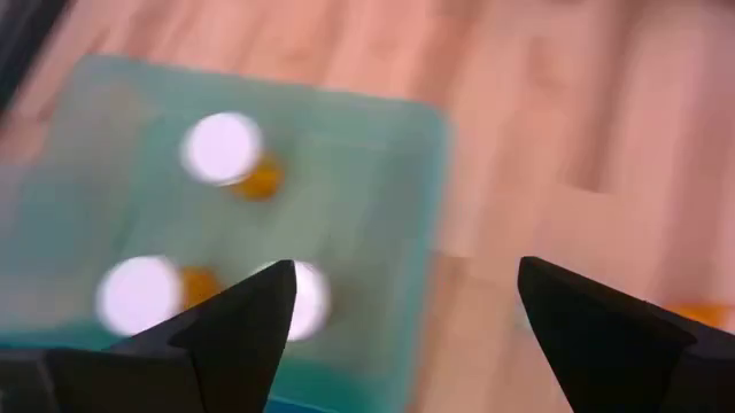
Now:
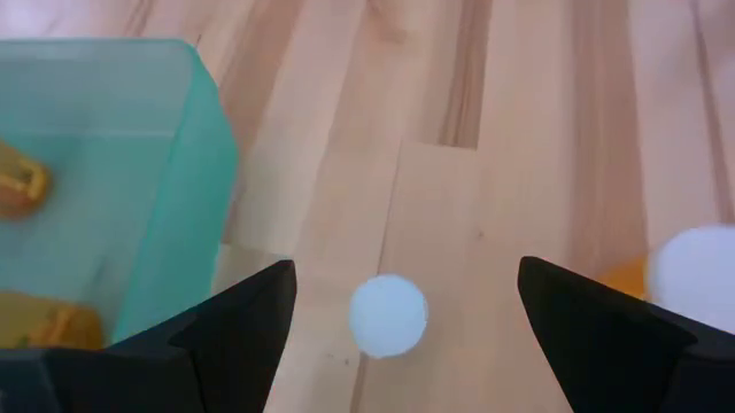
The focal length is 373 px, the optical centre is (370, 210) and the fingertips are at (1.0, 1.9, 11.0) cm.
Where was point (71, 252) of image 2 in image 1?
[302, 229]
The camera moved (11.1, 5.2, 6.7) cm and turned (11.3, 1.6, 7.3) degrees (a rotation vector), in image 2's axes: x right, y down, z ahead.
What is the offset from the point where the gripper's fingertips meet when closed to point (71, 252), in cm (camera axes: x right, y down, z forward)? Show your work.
Same point in image 1: (302, 229)
Lens distortion: small
With the camera's turn undone = (302, 229) rotated by (-11.3, -1.6, -7.3) degrees = (297, 314)
Shift in x = 297 - 71 = 226 px
Pixels from centre = 297 - 370 = -73 px
Depth = (focal length · move right - pixels from centre · move ahead) / shift = (373 · 11.1 - (-73) · 6.7) / 226 = (4140.3 - (-489.1)) / 226 = 4629.4 / 226 = 20.5 cm
Right of the camera ≈ -16.7 cm
Down from the camera ≈ 2.4 cm
From the fingertips = (right, down, depth) - fingertips = (-16.7, 2.4, 20.5) - (1.0, 1.9, 11.0) = (-17.7, 0.5, 9.5) cm
Between the fingers? no
